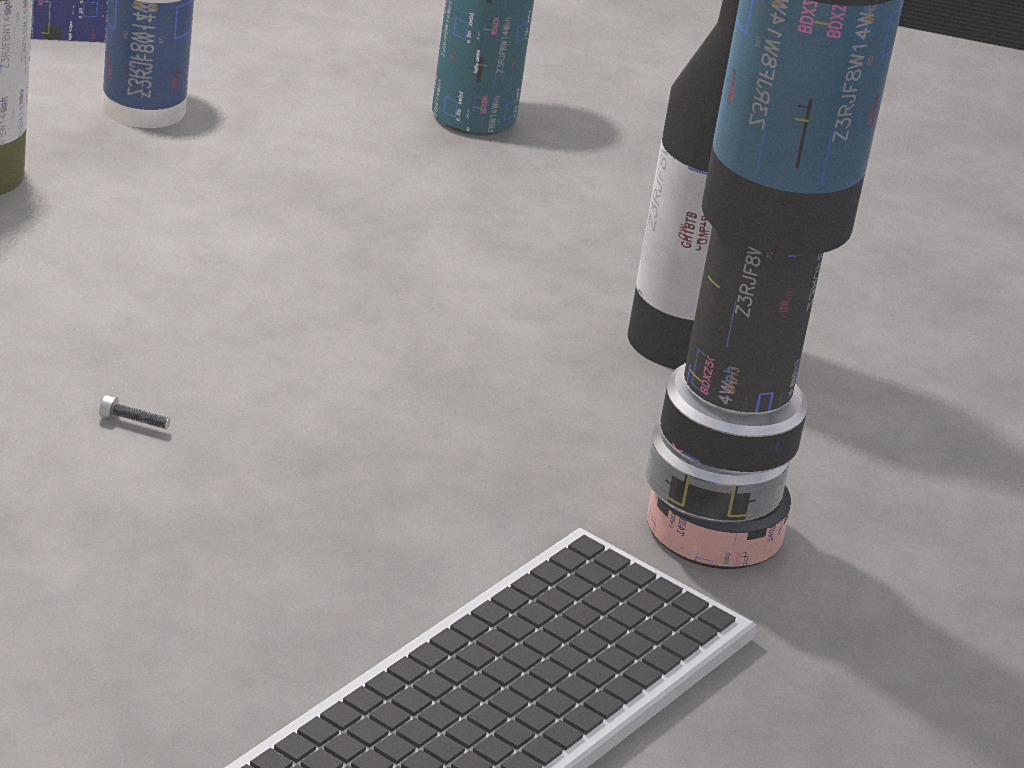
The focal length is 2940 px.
the can located at column 749, row 326 camera depth - 1.69 m.
range to the spot at column 663, row 481 - 1.76 m.
real distance the can located at column 749, row 326 to the bolt located at column 124, row 411 - 0.40 m.
the bolt located at column 124, row 411 distance to camera - 1.82 m.
farther from lens, the spot at column 663, row 421 or the spot at column 167, row 216 - The spot at column 167, row 216.
measured depth of the spot at column 25, row 112 - 2.04 m.
camera depth of the spot at column 441, row 102 - 2.21 m.
